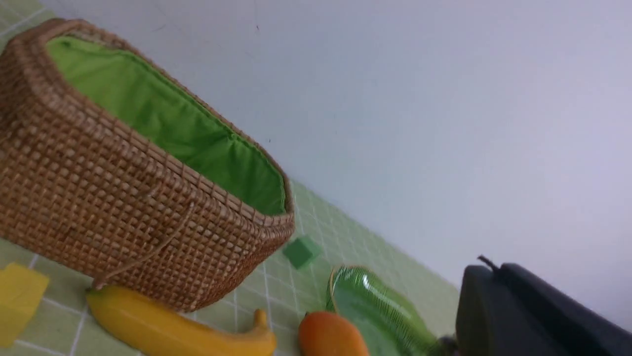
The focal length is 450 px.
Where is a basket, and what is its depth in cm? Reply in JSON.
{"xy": [124, 198], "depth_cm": 32.4}
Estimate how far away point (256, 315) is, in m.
0.48
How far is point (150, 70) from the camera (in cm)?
42.9
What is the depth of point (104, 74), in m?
0.40
